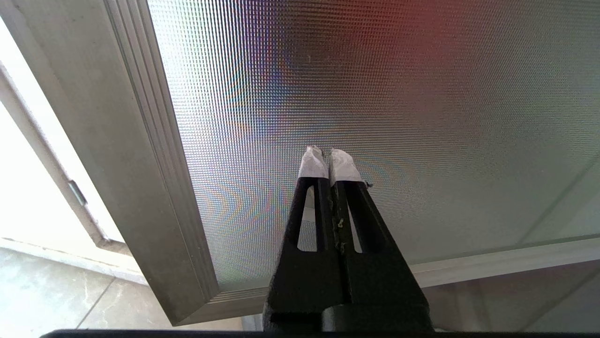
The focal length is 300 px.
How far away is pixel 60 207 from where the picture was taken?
3.146 feet

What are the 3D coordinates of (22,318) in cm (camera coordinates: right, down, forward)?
(-96.9, 52.1, 105.0)

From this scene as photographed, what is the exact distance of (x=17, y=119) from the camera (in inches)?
29.46

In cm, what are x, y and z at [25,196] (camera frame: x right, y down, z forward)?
(-88.3, 8.6, 96.2)

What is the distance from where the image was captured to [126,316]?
107.4cm

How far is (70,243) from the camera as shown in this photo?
110.9 cm

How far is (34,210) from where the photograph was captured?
3.308 feet

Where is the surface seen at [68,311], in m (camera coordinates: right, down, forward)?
(-0.832, 0.507, 1.076)

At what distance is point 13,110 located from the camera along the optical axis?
0.735 metres

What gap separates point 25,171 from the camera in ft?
2.862

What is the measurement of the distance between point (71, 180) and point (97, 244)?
0.295 meters

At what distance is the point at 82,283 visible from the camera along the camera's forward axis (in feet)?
3.770

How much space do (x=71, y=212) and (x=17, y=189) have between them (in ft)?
0.582

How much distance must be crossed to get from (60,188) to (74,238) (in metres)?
0.276

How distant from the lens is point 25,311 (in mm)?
1066
